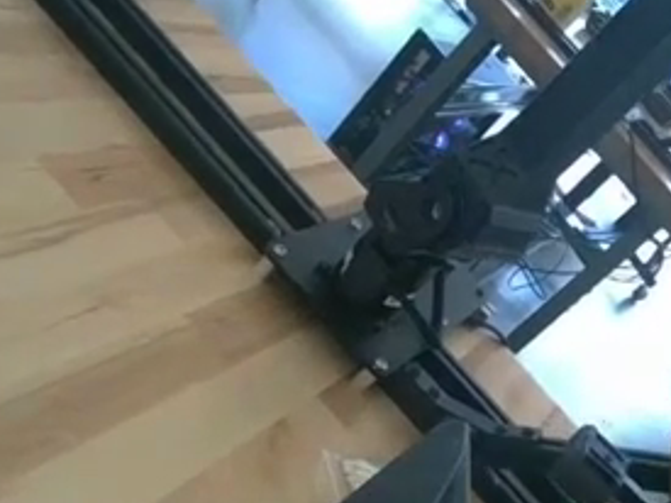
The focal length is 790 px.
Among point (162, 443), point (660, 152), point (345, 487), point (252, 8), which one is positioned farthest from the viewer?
point (252, 8)

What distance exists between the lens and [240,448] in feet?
1.526

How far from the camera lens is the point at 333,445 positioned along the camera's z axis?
50.7 centimetres

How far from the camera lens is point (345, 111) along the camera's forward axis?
2.875 metres

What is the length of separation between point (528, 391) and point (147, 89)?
39.3 centimetres

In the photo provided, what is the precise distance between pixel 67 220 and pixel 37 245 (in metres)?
0.031

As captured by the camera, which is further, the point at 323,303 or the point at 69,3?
the point at 69,3

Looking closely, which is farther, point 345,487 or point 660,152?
point 660,152

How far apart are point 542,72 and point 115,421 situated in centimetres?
150.4

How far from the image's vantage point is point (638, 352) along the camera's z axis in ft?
10.300

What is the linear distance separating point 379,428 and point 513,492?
0.109m

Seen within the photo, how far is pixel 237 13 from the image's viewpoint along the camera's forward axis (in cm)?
291.5

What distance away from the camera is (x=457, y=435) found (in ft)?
0.324

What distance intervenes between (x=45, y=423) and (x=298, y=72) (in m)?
2.566

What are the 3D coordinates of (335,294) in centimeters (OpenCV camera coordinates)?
(0.2, 3.1, 58.1)

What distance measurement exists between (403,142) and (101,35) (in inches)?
54.10

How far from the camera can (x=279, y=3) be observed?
3203 millimetres

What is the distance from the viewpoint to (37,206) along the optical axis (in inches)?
20.24

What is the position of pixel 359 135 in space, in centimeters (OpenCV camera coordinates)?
(8.7, -35.6, 253.6)

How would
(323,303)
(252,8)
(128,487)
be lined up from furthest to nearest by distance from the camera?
(252,8)
(323,303)
(128,487)

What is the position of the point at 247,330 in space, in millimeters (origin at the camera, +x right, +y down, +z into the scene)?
(-55, 53, 540)

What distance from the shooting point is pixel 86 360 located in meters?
0.452

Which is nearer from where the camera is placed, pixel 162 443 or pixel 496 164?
pixel 162 443
